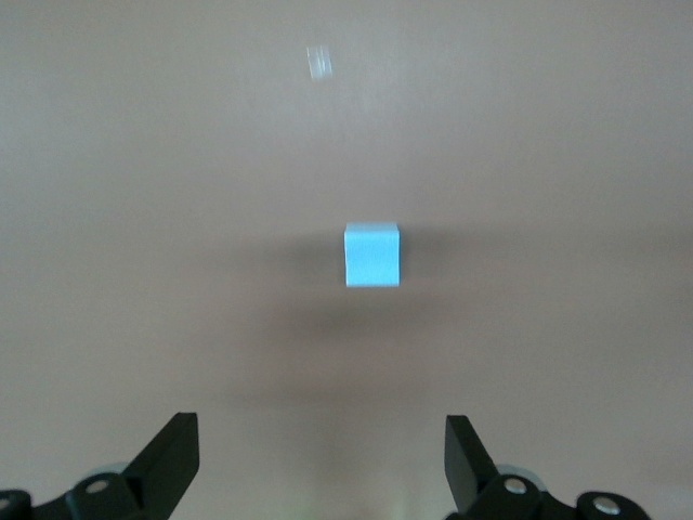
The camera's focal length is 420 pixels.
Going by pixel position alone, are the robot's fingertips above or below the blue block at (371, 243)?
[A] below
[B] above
A
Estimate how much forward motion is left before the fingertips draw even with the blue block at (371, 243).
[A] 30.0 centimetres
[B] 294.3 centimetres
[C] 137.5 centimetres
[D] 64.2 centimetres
A
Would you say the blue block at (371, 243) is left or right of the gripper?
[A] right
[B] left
A
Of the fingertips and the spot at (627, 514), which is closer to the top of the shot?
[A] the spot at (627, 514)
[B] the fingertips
B
